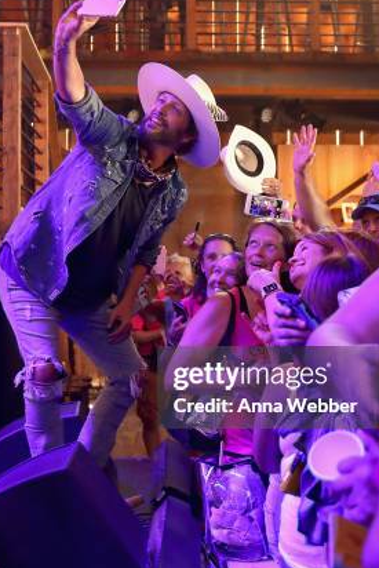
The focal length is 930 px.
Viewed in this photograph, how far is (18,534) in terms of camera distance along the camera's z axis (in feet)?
7.13

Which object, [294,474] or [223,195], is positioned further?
[223,195]

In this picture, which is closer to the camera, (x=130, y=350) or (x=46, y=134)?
(x=130, y=350)

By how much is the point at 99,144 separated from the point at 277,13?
618cm

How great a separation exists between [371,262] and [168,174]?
168 centimetres

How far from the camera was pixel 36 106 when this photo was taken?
6.09m

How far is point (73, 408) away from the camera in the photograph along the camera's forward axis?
3.98m

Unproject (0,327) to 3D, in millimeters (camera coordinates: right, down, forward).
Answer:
(-1054, 241, 5245)

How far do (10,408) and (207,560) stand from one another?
2.79 metres

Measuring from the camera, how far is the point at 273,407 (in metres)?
1.06

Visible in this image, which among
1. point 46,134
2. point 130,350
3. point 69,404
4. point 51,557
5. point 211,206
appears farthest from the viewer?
point 211,206

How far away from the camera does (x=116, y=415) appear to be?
3.03 metres

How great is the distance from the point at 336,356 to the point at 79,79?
1947 millimetres

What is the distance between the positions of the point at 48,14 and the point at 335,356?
325 inches

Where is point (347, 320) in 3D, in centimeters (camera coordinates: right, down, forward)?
(17, 4, 97)

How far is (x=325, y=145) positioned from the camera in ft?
32.8

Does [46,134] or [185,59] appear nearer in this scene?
[46,134]

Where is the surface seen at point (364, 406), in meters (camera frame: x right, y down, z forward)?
(0.18, 0.12, 0.94)

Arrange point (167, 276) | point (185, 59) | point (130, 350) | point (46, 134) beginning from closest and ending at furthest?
point (130, 350) → point (167, 276) → point (46, 134) → point (185, 59)

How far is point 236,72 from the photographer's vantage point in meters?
7.72

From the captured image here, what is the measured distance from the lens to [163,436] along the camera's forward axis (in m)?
4.97

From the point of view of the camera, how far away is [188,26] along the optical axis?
7.68 meters

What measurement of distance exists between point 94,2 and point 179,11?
22.5 feet
